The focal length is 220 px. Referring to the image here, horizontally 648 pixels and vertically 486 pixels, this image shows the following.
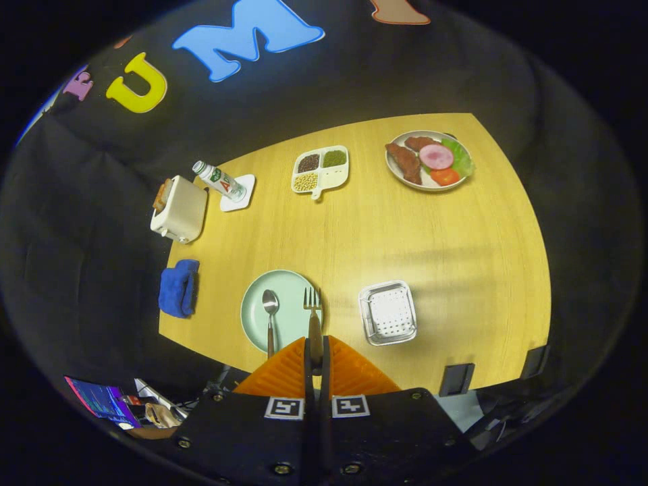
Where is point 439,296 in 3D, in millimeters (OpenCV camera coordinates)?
(208, 108, 349)

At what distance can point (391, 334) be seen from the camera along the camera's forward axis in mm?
337

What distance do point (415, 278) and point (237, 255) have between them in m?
0.45

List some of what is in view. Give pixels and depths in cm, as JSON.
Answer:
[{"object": "pale green round plate", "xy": [287, 307], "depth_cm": 45.3}]

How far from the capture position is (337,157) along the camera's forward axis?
56.3 centimetres

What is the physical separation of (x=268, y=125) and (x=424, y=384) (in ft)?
2.94

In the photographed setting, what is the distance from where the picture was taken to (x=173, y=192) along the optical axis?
0.60m

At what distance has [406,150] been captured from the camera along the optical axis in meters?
0.46

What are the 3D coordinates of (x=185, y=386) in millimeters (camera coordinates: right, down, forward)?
(-760, 913, 788)

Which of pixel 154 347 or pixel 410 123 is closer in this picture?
pixel 410 123

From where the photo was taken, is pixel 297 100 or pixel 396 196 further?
pixel 297 100

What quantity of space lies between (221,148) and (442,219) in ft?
2.70

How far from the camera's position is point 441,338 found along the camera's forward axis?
31.3 centimetres

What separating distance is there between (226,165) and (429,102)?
2.671 feet

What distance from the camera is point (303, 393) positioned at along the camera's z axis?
75 millimetres

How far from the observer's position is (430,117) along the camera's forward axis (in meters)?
0.51

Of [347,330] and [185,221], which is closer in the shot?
[347,330]

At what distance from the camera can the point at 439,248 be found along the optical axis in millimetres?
384
